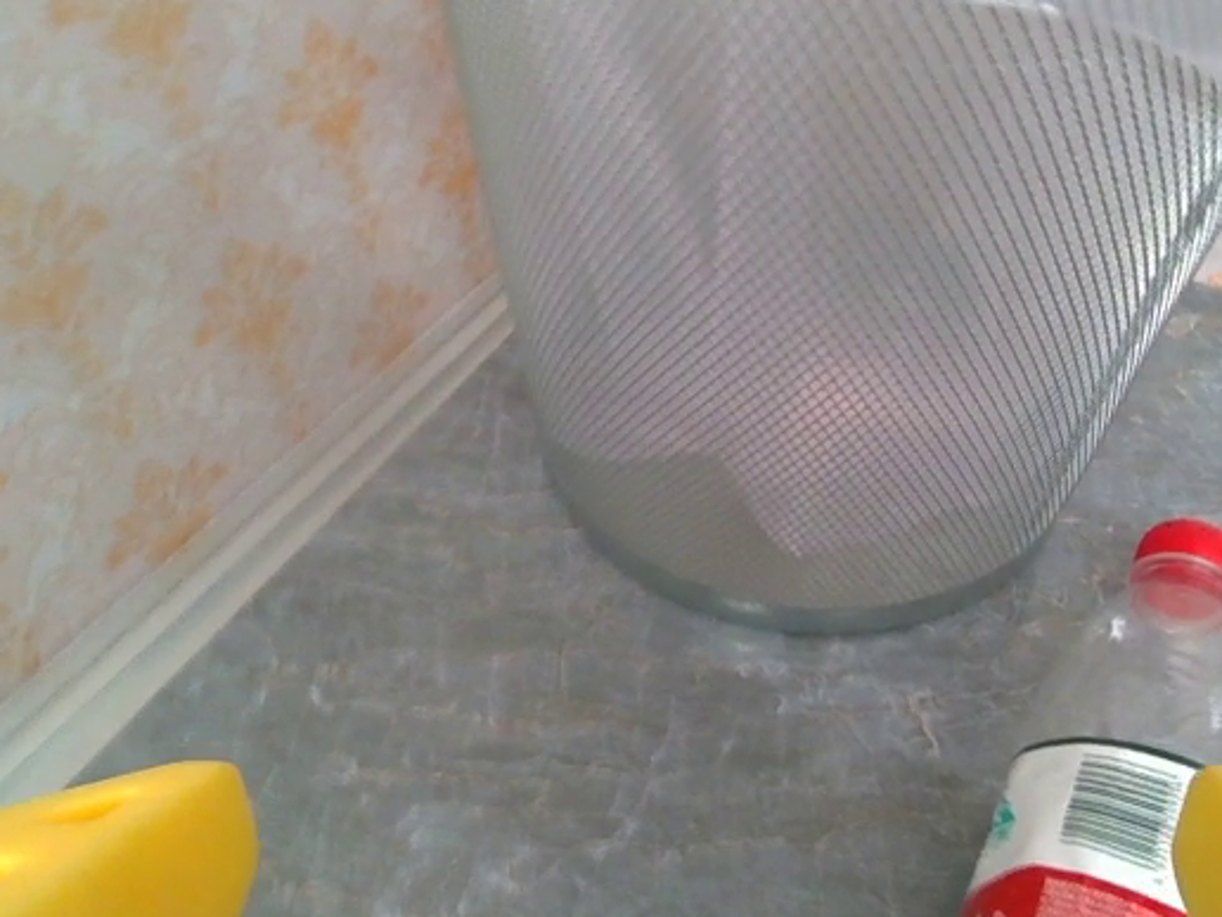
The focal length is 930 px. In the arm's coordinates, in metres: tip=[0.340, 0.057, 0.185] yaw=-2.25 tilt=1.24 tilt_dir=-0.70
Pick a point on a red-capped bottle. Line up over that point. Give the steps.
Red-capped bottle: pixel (1116, 842)
Going straight down, the gripper lands: below the image
Error right in the image ≈ 0.099 m
Error up in the image ≈ 0.048 m
Image right, in the arm's axes = (cos(yaw), sin(yaw)) = (cos(-2.25), sin(-2.25)) = (-0.628, -0.778)
Image up, in the arm's axes = (-sin(yaw), cos(yaw)) = (0.778, -0.628)
Move = error right × image right + error up × image up = 0.099 × (-0.628, -0.778) + 0.048 × (0.778, -0.628) = (-0.025, -0.107) m
Goal = tip + move = (0.340, 0.057) + (-0.025, -0.107) = (0.315, -0.050) m
Distance to move = √((-0.025)² + (-0.107)²) = 0.110 m
Lined up already (within 0.02 m)? 0.110 ≥ 0.02, so no
